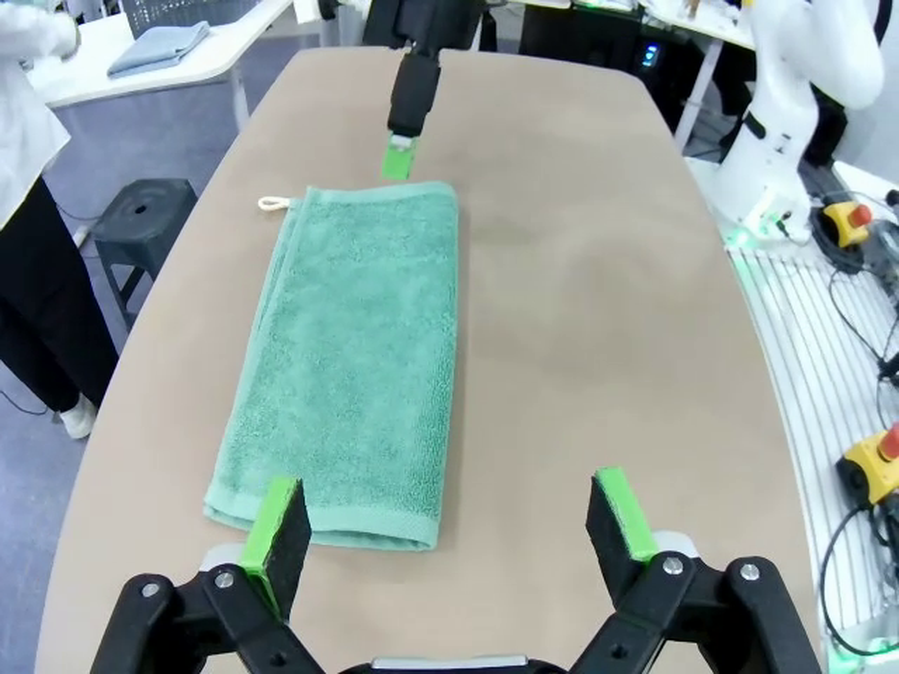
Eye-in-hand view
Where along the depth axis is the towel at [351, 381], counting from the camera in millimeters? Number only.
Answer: 390
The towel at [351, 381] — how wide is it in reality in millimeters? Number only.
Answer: 172
